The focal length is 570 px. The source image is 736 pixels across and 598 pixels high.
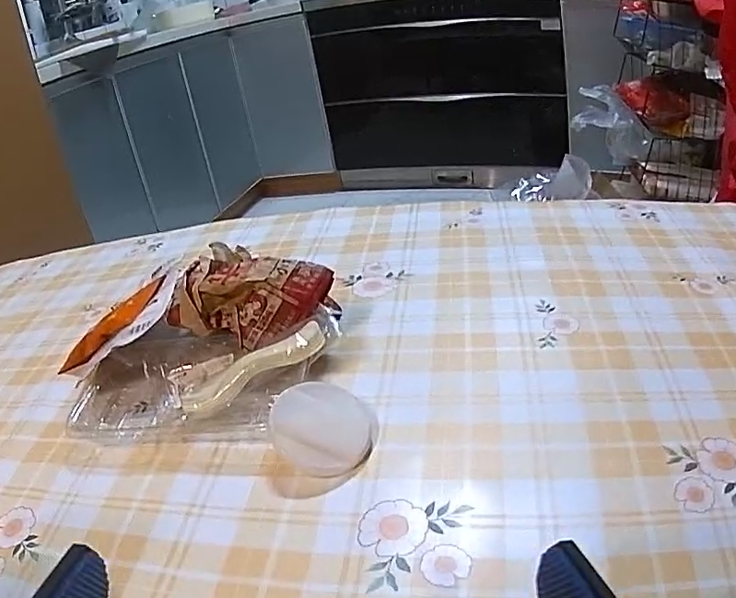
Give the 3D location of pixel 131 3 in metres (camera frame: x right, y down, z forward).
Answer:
(-1.087, -1.487, 2.319)

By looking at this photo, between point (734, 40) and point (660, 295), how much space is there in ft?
1.181

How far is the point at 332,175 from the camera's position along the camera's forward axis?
2.256 meters

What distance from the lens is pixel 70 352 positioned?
1.704 ft

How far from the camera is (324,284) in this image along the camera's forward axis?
0.430 meters

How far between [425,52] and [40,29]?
1.463m

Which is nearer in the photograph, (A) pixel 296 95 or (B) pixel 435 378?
(B) pixel 435 378

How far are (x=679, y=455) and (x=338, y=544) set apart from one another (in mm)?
216

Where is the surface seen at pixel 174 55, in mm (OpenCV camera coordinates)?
(-612, -829, 1686)

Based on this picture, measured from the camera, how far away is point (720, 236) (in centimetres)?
55.5

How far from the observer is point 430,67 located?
1.938m

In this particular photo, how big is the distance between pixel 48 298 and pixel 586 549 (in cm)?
67.1

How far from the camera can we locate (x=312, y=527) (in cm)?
30.0

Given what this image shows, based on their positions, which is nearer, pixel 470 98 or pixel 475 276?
pixel 475 276

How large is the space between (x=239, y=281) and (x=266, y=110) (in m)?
1.912

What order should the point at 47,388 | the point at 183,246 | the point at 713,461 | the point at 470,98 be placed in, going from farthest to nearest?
the point at 470,98, the point at 183,246, the point at 47,388, the point at 713,461

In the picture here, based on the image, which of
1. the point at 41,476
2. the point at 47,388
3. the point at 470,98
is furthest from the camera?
the point at 470,98

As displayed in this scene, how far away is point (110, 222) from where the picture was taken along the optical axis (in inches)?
56.92

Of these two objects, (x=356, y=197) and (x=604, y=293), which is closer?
(x=604, y=293)

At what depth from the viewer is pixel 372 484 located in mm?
324

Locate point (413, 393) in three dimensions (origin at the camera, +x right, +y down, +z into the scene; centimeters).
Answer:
(3.2, 6.6, 39.3)

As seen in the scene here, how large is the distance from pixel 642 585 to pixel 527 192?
133.1cm

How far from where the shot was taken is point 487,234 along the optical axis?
0.601 metres
